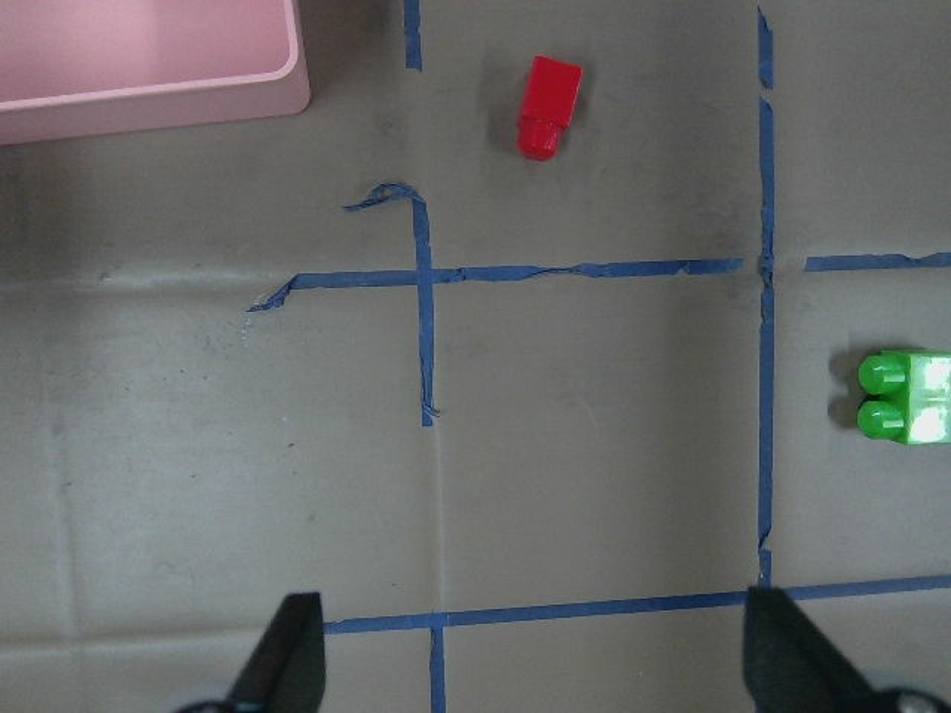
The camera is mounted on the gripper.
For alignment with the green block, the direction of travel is right.
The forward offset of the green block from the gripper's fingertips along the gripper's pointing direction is 0.305 m.
